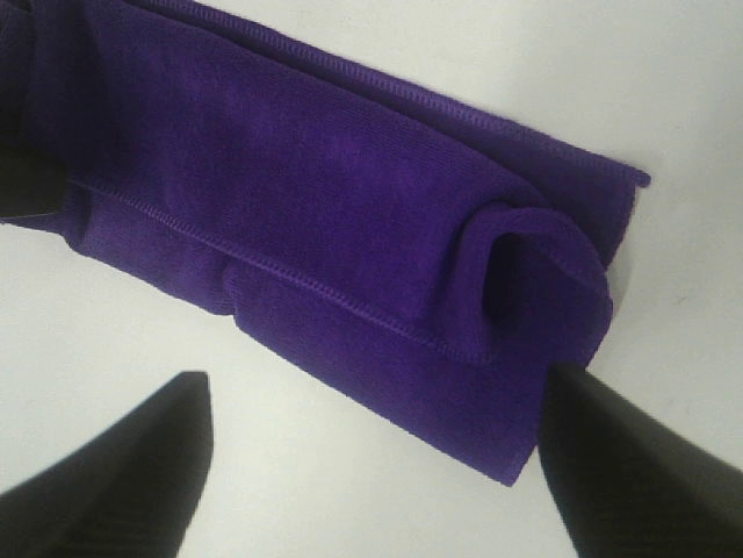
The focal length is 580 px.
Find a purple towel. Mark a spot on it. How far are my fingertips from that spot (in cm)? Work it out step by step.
Where the fingertips would meet: at (372, 410), depth ≈ 12.0 cm
Purple towel: at (413, 244), depth ≈ 24.3 cm
Ahead = object depth − fingertip depth = 24.3 − 12.0 = 12.3 cm
Right of the fingertips ≈ 1.7 cm
Down from the fingertips ≈ -3.7 cm
Straight-line distance = √(ahead² + right² + down²) = √(12.3² + 1.7² + (-3.7)²) = 13.0 cm
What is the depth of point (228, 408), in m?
0.276
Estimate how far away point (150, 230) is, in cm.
27.1
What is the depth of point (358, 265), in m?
0.253
